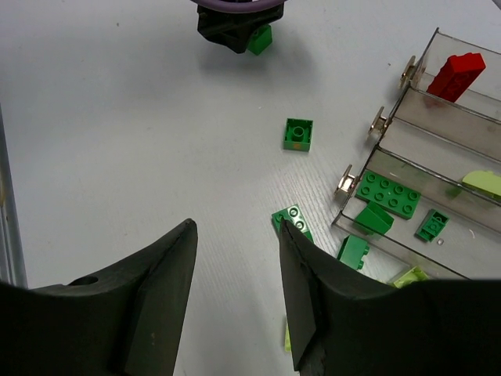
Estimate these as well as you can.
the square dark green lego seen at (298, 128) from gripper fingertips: 25 centimetres
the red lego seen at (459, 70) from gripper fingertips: 31 centimetres
